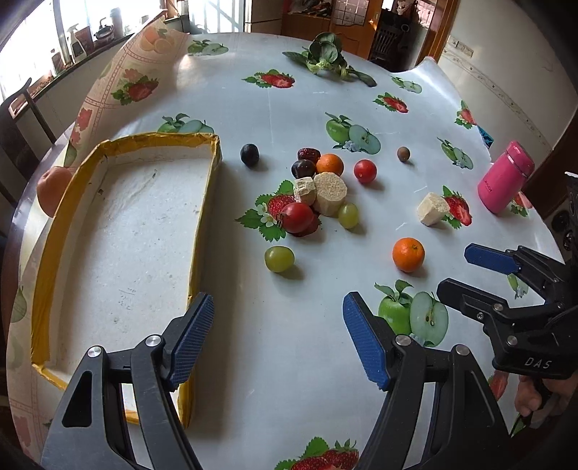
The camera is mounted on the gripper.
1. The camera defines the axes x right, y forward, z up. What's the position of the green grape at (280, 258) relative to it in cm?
(0.1, 19.1, -1.8)
